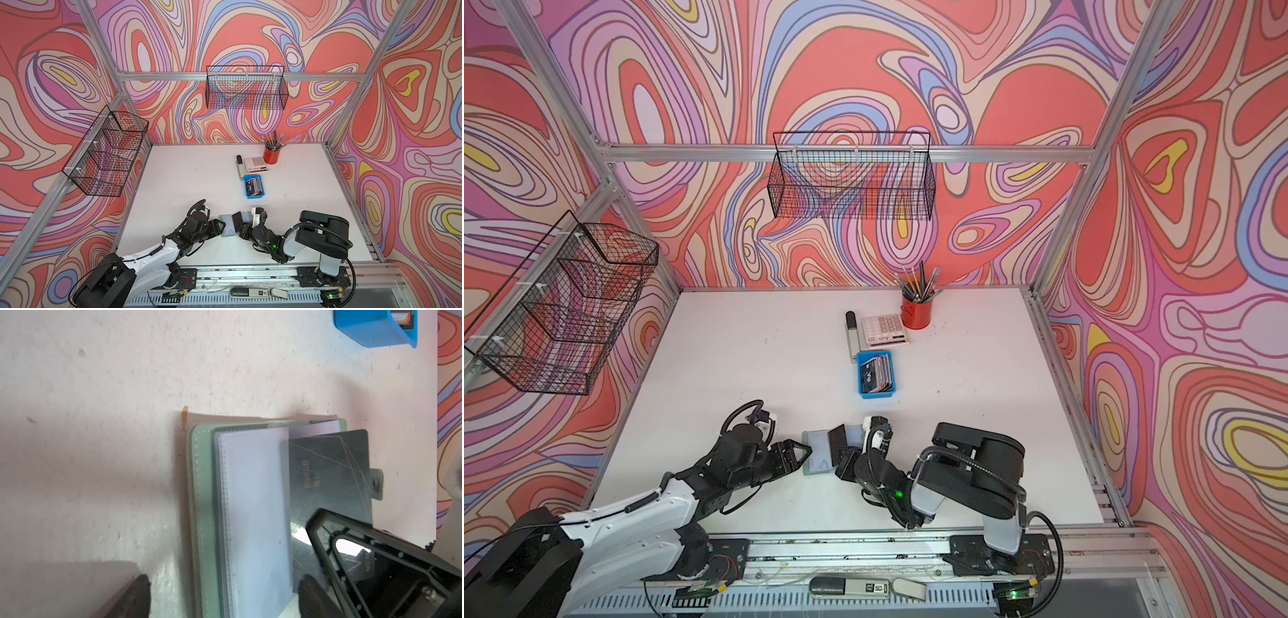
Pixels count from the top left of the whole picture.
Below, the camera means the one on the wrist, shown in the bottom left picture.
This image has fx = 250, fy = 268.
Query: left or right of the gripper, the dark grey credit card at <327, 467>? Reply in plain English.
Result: Aligning the TCP with the dark grey credit card at <327, 467> requires a shift to the right.
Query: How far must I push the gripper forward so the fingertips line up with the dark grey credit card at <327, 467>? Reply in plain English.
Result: In the gripper's forward direction, the gap from the tips to the dark grey credit card at <327, 467> measures 0.065 meters.
